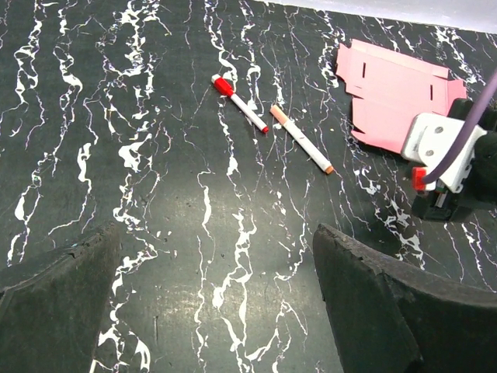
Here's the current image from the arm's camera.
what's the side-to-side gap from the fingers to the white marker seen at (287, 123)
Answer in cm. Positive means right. 9.5
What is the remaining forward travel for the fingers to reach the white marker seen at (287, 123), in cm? 28.5
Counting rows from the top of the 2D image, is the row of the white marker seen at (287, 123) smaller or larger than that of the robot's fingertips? smaller
